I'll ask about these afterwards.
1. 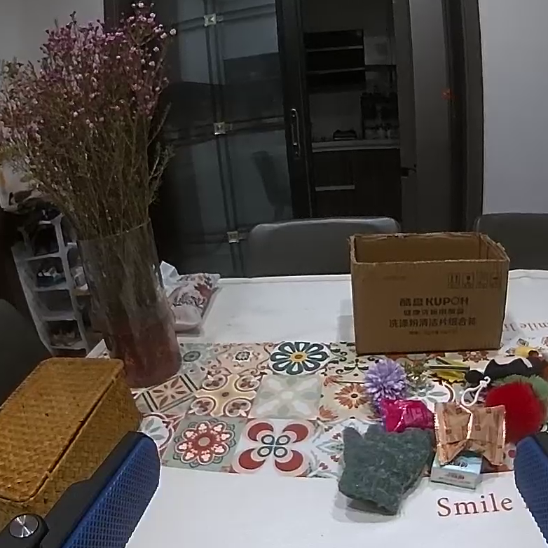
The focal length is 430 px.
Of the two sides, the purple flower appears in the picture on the right.
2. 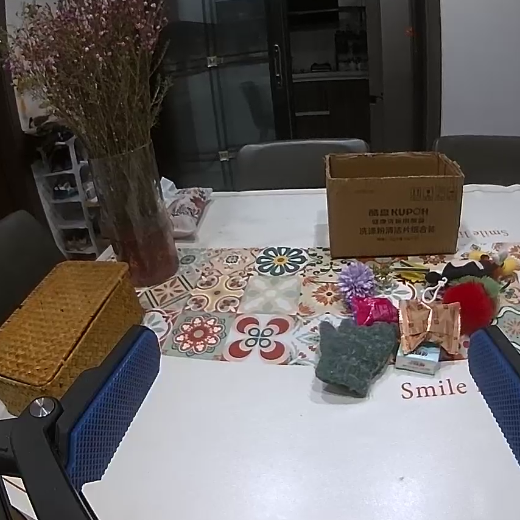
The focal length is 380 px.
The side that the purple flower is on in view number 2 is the right.
